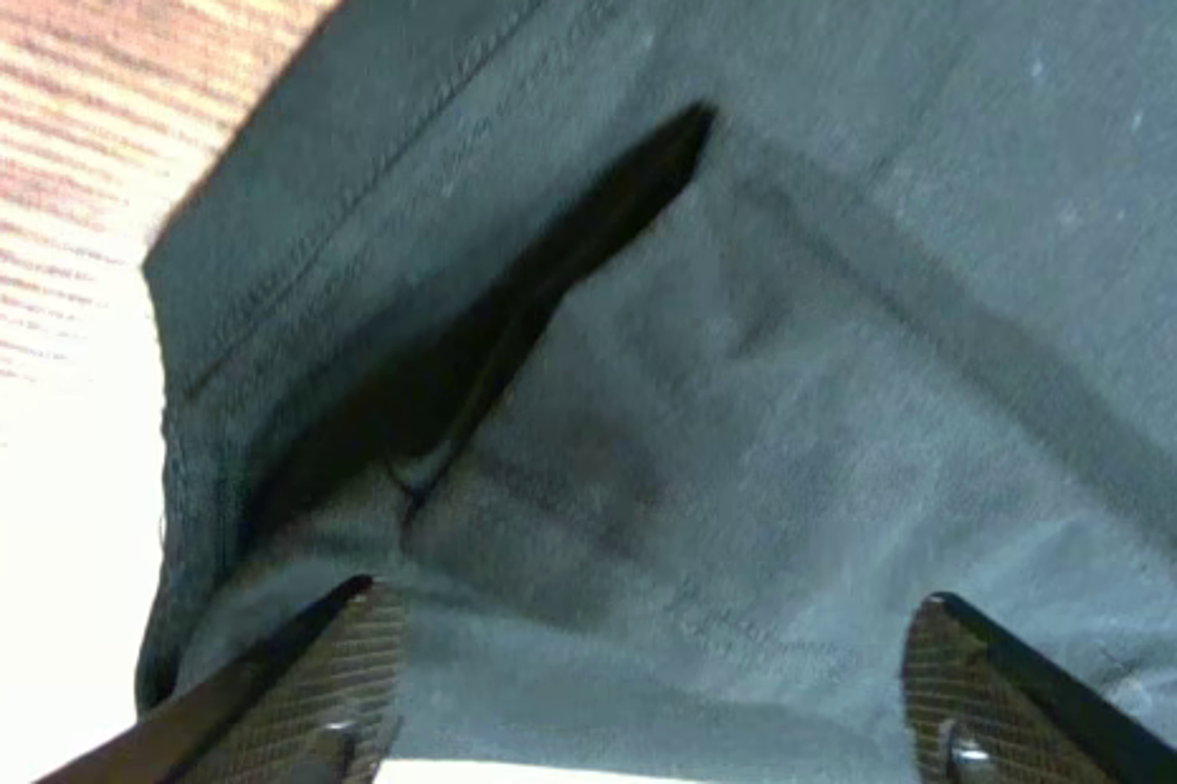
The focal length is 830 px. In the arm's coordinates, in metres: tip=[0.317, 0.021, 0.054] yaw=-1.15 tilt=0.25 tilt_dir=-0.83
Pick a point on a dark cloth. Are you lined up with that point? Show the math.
Dark cloth: pixel (1013, 352)
Where the gripper would land: (573, 386)
Offset right in the picture: about 0.095 m
Offset up in the picture: about -0.002 m
Picture right, in the arm's axes = (cos(yaw), sin(yaw)) = (cos(-1.15), sin(-1.15)) = (0.408, -0.913)
Picture up, in the arm's axes = (-sin(yaw), cos(yaw)) = (0.913, 0.408)
Move = offset right * picture right + offset up * picture up = 0.095 * (0.408, -0.913) + (-0.002) * (0.913, 0.408) = (0.037, -0.088) m
New position = tip + move = (0.317, 0.021) + (0.037, -0.088) = (0.354, -0.067) m
Length of the move = sqrt(0.037^2 + (-0.088)^2) = 0.095 m
Lined up (within 0.02 m)? 0.095 >= 0.02, so no
